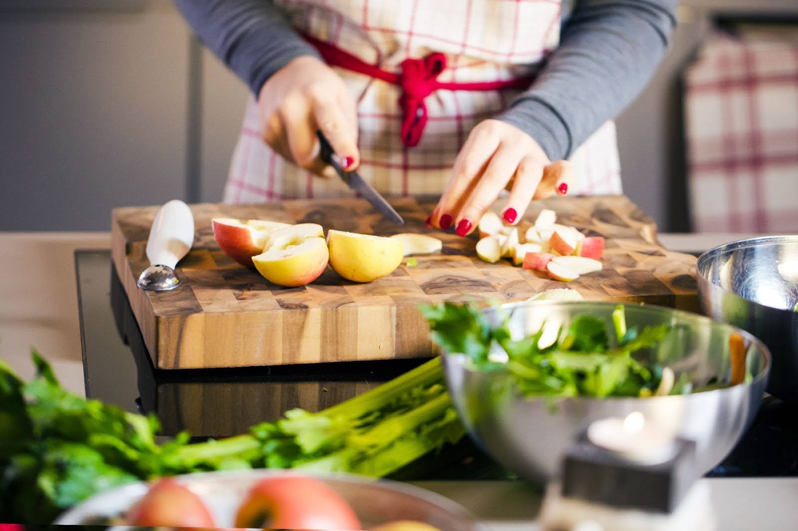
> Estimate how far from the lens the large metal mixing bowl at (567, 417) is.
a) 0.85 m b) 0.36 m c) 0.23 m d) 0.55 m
a)
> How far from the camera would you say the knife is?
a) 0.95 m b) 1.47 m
b)
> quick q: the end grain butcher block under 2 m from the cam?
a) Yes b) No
a)
